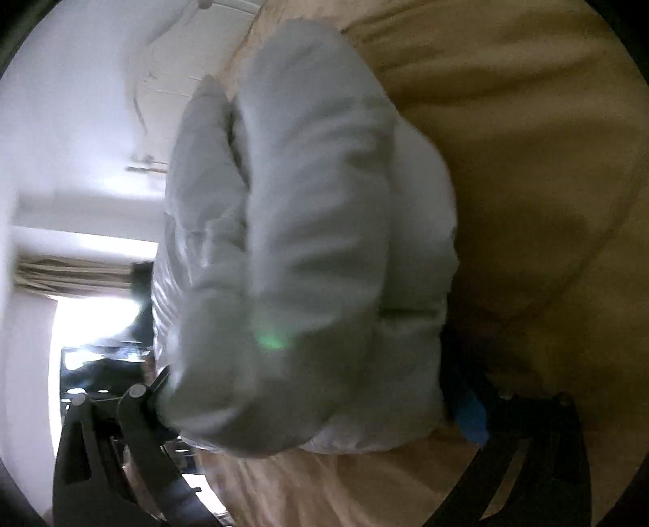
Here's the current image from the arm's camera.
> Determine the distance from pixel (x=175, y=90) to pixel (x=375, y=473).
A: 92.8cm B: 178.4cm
B
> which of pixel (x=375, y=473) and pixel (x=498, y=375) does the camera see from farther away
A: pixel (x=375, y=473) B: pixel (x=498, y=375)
A
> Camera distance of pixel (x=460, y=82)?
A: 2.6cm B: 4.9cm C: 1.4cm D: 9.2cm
D
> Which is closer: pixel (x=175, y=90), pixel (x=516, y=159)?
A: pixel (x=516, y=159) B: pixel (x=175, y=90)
A
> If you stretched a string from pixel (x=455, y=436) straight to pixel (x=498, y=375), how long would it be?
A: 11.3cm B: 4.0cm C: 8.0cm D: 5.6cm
B
